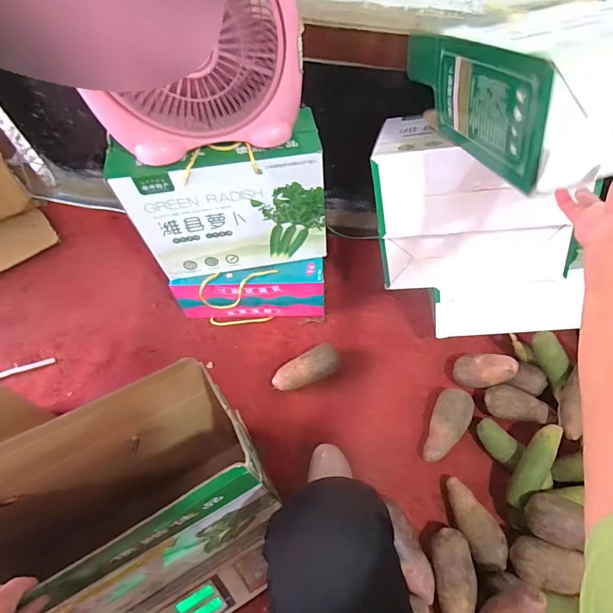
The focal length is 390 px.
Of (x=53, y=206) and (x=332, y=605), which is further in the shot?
(x=53, y=206)

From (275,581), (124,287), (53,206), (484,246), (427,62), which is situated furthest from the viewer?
(53,206)

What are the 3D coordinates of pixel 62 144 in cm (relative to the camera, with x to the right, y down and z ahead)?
(-64.6, -43.9, 120.2)

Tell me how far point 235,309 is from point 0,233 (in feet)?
2.235

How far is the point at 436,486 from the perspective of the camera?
2.417 ft

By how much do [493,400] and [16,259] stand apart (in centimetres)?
127.7

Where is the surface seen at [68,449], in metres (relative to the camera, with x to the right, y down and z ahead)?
(-0.257, 0.160, 0.466)

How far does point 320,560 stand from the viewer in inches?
13.18

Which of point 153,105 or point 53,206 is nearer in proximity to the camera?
point 153,105

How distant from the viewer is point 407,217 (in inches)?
26.01

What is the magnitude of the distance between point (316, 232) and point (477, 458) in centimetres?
59.5

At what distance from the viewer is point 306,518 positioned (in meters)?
0.355

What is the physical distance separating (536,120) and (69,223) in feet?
4.334

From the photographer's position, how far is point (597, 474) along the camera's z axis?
8.80 inches

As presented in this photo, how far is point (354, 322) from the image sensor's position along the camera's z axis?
0.942 metres

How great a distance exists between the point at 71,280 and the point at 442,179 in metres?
0.985

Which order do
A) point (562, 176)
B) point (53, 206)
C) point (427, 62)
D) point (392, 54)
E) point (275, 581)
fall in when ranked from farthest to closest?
1. point (53, 206)
2. point (392, 54)
3. point (427, 62)
4. point (562, 176)
5. point (275, 581)

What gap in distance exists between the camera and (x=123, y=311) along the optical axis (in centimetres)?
106.6

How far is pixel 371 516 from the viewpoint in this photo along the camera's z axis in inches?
13.25

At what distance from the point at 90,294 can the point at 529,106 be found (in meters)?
1.069

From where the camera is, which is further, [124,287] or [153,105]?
[124,287]

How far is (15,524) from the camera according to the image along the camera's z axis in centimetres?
52.1

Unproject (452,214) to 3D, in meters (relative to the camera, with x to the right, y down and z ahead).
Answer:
(0.257, -0.157, 0.642)
